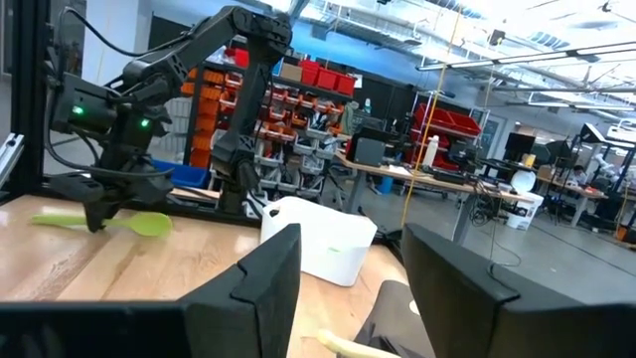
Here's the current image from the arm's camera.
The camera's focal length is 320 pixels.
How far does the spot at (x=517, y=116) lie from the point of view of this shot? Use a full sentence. Relative to the camera, the spot at (x=517, y=116) sits at a depth of 522.5cm.
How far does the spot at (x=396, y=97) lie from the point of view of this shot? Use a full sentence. Relative to the camera, the spot at (x=396, y=97) sits at a depth of 483.8cm.
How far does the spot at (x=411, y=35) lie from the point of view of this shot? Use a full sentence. Relative to the camera, the spot at (x=411, y=35) sits at a depth of 481.5cm.
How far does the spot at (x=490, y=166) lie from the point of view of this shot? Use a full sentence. Relative to the camera, the spot at (x=490, y=166) sits at a depth of 460.1cm.
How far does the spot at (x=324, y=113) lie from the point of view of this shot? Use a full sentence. Relative to the camera, the spot at (x=324, y=113) sits at a depth of 227.2cm.
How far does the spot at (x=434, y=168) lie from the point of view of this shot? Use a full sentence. Relative to the camera, the spot at (x=434, y=168) sits at a depth of 281.6cm.
